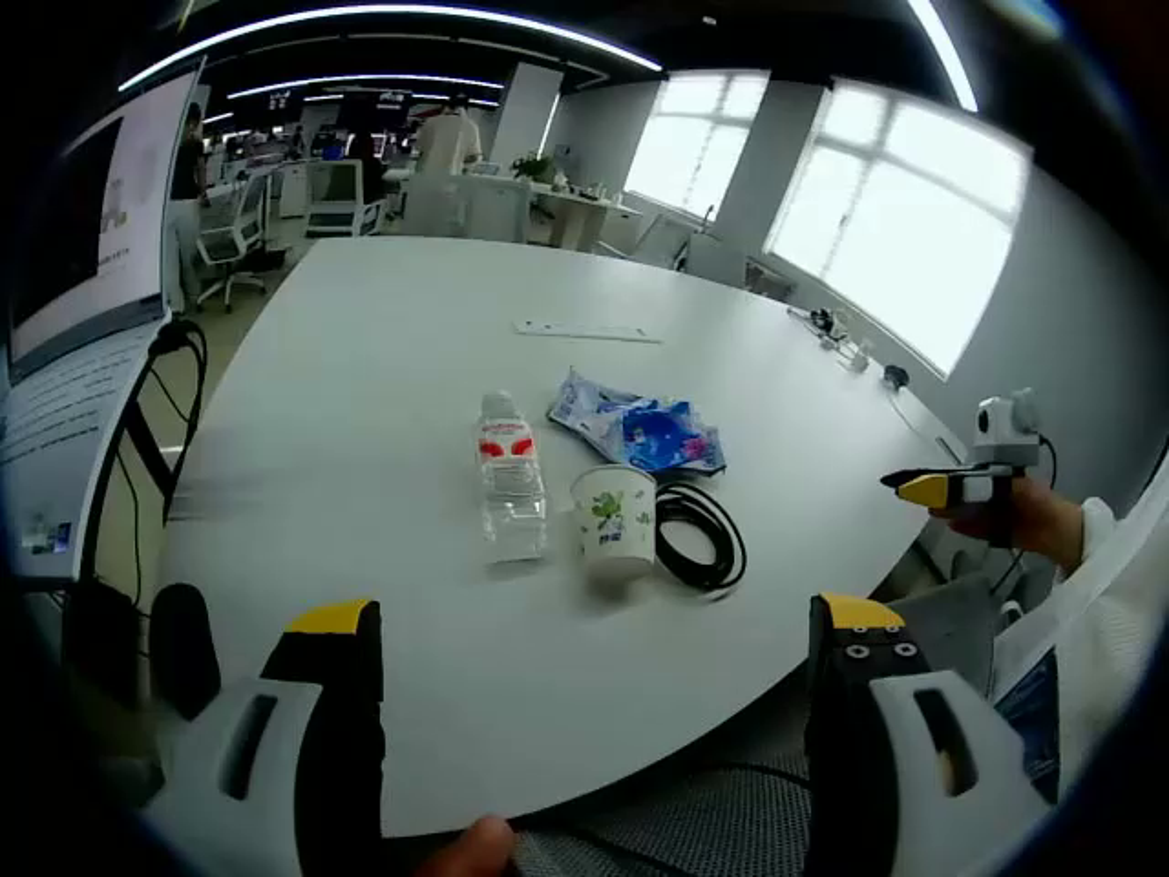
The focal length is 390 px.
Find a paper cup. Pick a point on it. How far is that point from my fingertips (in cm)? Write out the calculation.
Where the fingertips would meet: at (588, 584), depth ~ 12.4 cm
Paper cup: at (610, 494), depth ~ 29.8 cm
Ahead = object depth - fingertip depth = 29.8 - 12.4 = 17.4 cm
Right of the fingertips ~ 1.4 cm
Down from the fingertips ~ -0.5 cm
Distance = sqrt(ahead**2 + right**2 + down**2) = sqrt(17.4**2 + 1.4**2 + (-0.5)**2) = 17.5 cm
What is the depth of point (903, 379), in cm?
130.6
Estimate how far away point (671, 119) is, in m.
3.270
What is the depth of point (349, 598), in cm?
21.7
